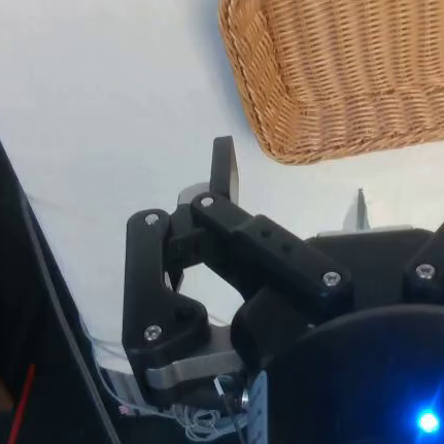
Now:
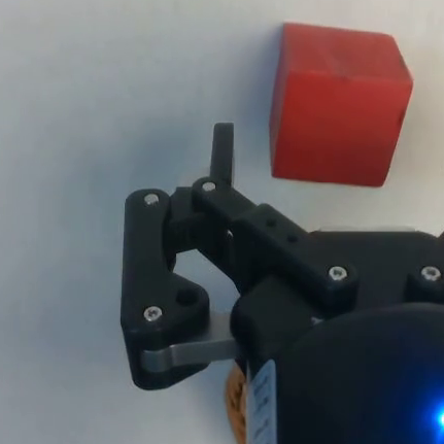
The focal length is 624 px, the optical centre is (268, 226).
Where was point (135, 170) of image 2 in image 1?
out of view
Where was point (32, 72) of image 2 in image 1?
out of view
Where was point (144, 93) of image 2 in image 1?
out of view
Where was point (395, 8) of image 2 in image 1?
out of view
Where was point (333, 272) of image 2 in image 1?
moved
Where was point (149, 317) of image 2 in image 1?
moved
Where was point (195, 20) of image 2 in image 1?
out of view
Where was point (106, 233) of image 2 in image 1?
out of view
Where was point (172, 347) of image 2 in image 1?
moved
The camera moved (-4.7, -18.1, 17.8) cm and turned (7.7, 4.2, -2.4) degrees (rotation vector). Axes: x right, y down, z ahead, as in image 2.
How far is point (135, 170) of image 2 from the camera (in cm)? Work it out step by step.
In image 1: out of view, so can't triangulate
Depth ≈ 31.4 cm
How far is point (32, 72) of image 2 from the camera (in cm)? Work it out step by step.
In image 1: out of view, so can't triangulate
Depth ≈ 28.2 cm
